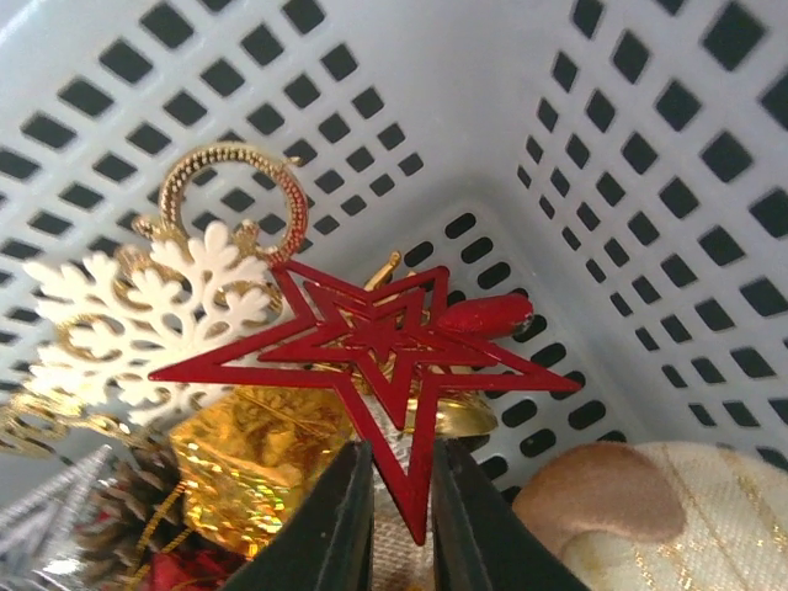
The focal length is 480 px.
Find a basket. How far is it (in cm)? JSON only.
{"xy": [639, 148], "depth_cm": 8.0}
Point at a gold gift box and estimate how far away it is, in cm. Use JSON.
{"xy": [253, 463], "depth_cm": 10.2}
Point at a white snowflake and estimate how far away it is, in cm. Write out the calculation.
Position in the image: (148, 320)
Edges: (39, 354), (270, 303)
Size in the image = √((270 − 39)² + (354 − 303)²) = 237 px
Physical size ≈ 6.1 cm
Depth = focal length × physical size ÷ size in the image = 480 × 6.1 ÷ 237 = 12.4 cm
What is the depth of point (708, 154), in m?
0.068
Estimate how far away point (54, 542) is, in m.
0.143
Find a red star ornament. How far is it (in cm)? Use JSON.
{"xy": [368, 339], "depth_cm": 11.7}
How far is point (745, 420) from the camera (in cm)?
9.5
